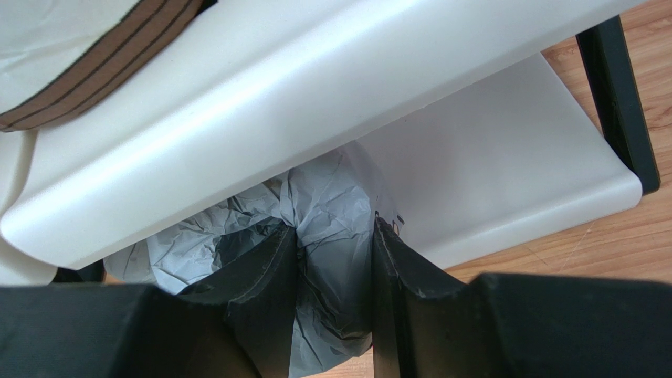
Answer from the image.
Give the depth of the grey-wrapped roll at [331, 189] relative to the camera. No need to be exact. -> It's roughly 12 centimeters from the lens.
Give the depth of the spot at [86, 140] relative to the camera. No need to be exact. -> It's roughly 10 centimeters from the lens.
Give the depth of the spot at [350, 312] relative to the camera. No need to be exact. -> It's roughly 12 centimeters from the lens.
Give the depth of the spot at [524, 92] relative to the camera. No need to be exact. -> It's roughly 26 centimeters from the lens.
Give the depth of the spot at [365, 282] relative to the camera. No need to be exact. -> It's roughly 12 centimeters from the lens.
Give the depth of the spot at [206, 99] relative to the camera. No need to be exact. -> It's roughly 8 centimeters from the lens.
